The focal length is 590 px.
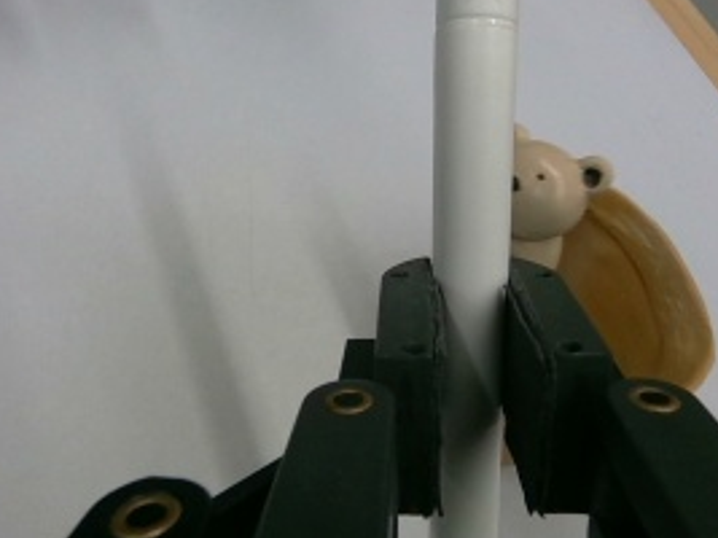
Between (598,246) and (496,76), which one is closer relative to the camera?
(496,76)

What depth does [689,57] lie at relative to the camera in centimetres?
38.8

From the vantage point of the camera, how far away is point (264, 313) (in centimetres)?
21.3

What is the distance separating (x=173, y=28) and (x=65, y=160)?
0.085 metres

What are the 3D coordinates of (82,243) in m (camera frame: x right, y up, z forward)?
(-0.094, 0.009, 0.209)

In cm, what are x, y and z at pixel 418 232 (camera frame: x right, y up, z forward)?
(2.6, 1.5, 24.9)

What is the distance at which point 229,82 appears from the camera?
26.2 centimetres

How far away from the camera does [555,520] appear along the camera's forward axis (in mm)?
202

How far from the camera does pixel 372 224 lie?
0.803 feet

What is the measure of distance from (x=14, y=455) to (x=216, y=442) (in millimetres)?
54

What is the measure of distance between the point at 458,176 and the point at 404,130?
8.01 inches

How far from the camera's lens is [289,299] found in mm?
218

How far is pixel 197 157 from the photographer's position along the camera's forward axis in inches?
9.39

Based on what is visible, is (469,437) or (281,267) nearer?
(469,437)

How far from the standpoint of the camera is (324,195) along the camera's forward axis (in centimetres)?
24.6

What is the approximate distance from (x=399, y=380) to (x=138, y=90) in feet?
0.718

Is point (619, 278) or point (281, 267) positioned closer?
point (619, 278)

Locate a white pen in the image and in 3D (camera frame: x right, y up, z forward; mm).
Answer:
(474, 216), at (16, 7, 81)
